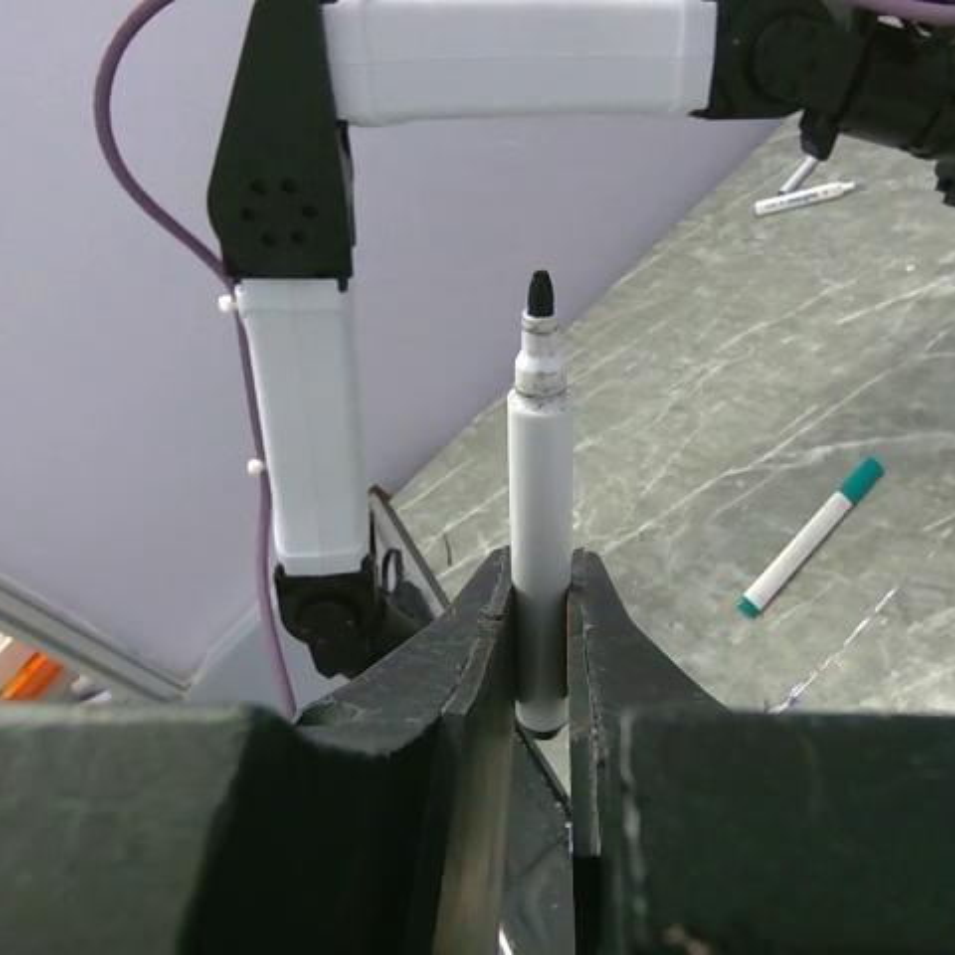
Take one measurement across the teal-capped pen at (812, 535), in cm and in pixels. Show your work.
Actual size ~ 12.3 cm
Edges: (745, 611), (879, 461)
Apparent size = sqrt((879 - 745)**2 + (611 - 461)**2) = 201 px
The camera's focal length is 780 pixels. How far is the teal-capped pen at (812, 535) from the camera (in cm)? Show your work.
Distance from the camera = focal length * actual size / apparent size = 780 * 12.3 / 201 = 47.7 cm
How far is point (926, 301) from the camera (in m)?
0.548
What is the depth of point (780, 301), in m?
0.649
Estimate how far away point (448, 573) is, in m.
0.672
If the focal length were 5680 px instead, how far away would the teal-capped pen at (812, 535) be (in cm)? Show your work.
Distance from the camera = focal length * actual size / apparent size = 5680 * 12.3 / 201 = 347.6 cm
